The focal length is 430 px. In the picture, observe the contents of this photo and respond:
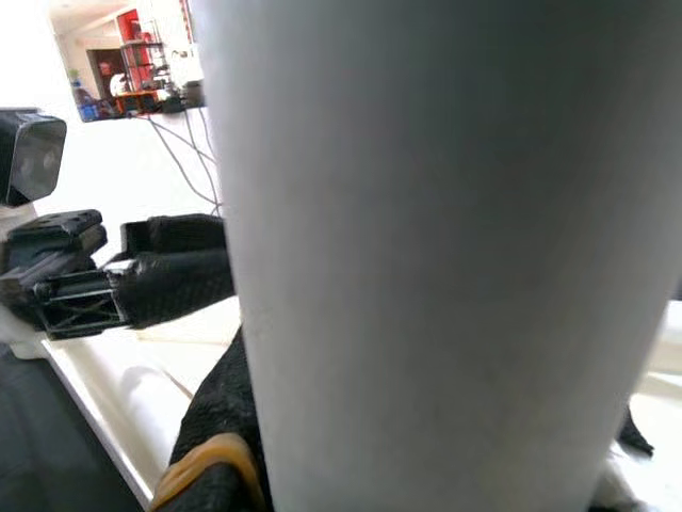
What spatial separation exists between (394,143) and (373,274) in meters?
0.01

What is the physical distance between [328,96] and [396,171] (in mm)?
11

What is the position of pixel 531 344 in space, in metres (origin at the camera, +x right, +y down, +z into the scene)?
(0.023, 0.011, 0.051)

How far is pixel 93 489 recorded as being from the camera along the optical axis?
246mm

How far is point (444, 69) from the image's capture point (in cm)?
4.2

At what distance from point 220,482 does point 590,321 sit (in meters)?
0.05

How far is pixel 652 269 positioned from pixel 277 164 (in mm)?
47

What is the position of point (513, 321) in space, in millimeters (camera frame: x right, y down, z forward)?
(20, 8, 50)

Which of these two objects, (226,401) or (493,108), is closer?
(493,108)

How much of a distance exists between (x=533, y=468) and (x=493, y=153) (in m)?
0.04

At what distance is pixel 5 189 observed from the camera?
149 millimetres

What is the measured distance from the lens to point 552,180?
0.04 m

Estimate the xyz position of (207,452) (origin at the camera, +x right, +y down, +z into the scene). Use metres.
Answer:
(-0.019, 0.029, 0.062)

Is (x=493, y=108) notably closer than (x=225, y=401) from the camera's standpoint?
Yes

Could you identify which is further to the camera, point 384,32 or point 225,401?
point 225,401

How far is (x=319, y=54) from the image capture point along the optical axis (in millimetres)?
44

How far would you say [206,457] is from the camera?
61mm

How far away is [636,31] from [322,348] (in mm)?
47

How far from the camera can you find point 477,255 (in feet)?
0.15

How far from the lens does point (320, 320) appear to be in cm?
5.5

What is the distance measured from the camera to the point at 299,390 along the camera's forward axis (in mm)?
60
